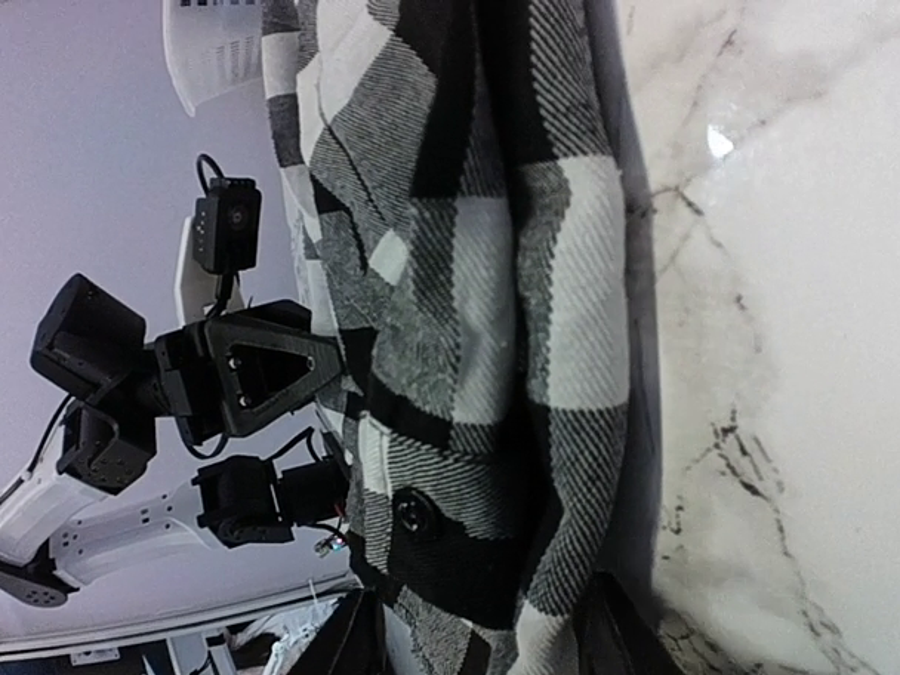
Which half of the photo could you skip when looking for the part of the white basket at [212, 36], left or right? right
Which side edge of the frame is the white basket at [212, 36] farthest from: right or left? right
